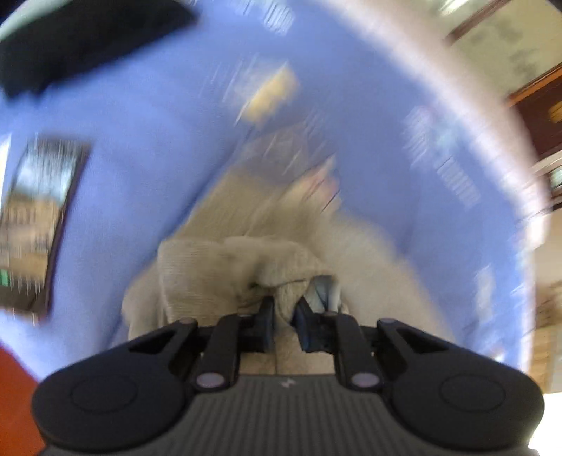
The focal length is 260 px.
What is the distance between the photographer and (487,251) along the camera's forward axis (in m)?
0.506

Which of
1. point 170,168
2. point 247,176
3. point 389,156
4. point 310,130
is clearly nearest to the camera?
point 170,168

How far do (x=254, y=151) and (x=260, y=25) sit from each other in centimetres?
29.7

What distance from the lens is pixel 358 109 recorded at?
38.4cm

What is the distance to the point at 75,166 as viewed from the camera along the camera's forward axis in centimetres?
16.7

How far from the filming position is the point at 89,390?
0.045 m

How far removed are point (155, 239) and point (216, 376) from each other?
0.162m

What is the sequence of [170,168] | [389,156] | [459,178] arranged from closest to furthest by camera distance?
[170,168]
[389,156]
[459,178]

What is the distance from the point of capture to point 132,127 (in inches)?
8.10

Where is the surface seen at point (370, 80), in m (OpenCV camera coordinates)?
(0.172, -0.329, 0.446)

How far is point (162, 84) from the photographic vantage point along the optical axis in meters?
0.232

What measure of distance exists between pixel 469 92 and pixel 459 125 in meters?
0.243

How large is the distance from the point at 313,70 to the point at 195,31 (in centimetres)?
20.1

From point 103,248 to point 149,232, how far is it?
4.2 cm

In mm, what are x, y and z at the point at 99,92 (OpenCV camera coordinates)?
(-203, -162, 194)

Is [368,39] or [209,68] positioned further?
[368,39]

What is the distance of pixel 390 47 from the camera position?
53.2cm

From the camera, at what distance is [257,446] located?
4.0 cm

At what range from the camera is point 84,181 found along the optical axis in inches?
6.80

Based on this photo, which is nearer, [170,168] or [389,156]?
[170,168]

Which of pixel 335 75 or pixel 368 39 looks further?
pixel 368 39

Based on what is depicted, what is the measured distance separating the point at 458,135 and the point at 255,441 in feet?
2.883

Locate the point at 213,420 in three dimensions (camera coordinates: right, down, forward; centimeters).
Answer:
(-1.6, 3.9, 4.6)
